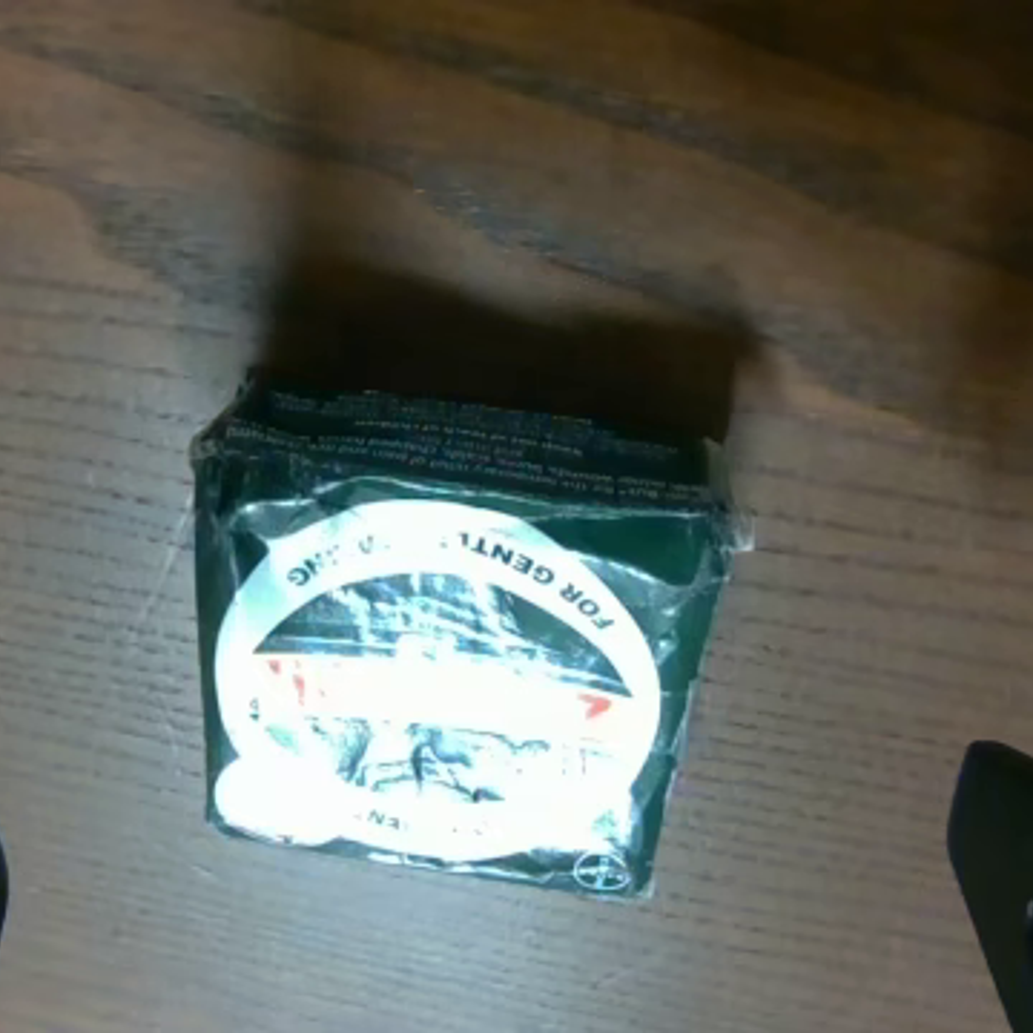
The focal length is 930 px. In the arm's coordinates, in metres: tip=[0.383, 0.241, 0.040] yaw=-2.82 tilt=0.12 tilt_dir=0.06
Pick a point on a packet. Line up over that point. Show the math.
Packet: pixel (469, 555)
Where the gripper would land: (472, 720)
Error right in the picture ≈ -0.001 m
Error up in the picture ≈ 0.022 m
Picture right, in the arm's axes = (cos(yaw), sin(yaw)) = (cos(-2.82), sin(-2.82)) = (-0.949, -0.316)
Picture up, in the arm's axes = (-sin(yaw), cos(yaw)) = (0.316, -0.949)
Move = error right × picture right + error up × picture up = -0.001 × (-0.949, -0.316) + 0.022 × (0.316, -0.949) = (0.008, -0.021) m
Target = tip + move = (0.383, 0.241) + (0.008, -0.021) = (0.391, 0.220) m
Length of the move = √(0.008² + (-0.021)²) = 0.022 m
Lined up to begin with (within 0.02 m)? 0.022 ≥ 0.02, so no
